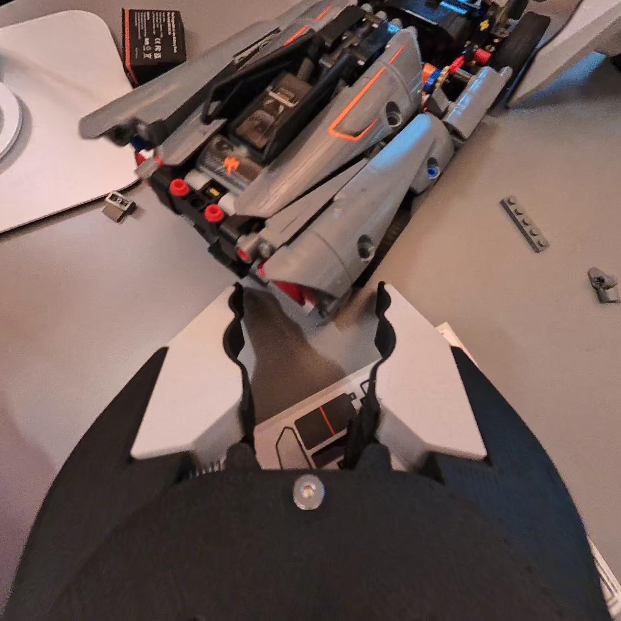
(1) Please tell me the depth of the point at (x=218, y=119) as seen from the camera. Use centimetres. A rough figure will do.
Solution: The camera sees the point at (x=218, y=119) at a depth of 9 centimetres.
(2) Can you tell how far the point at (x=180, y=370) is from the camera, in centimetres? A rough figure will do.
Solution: The camera sees the point at (x=180, y=370) at a depth of 8 centimetres.
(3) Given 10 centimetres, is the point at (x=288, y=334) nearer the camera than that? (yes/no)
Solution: No.
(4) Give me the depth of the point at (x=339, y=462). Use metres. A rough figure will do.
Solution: From the viewpoint of this photo, the point at (x=339, y=462) is 0.14 metres away.
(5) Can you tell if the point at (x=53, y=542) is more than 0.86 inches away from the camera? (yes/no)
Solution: Yes.
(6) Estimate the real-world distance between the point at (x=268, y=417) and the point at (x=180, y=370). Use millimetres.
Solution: Taking depth into account, the point at (x=268, y=417) and the point at (x=180, y=370) are 73 millimetres apart.
